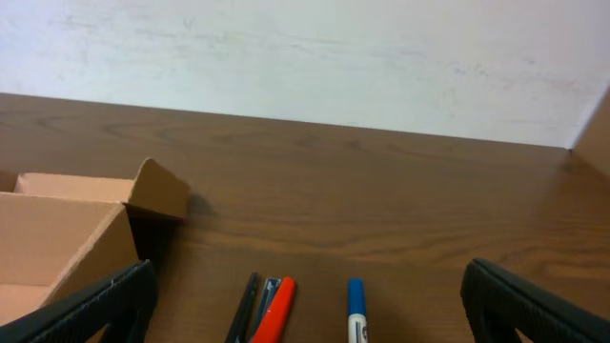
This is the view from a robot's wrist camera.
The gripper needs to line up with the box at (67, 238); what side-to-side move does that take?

18.0cm left

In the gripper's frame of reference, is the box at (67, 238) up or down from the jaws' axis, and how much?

7.4cm down

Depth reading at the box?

23.4cm

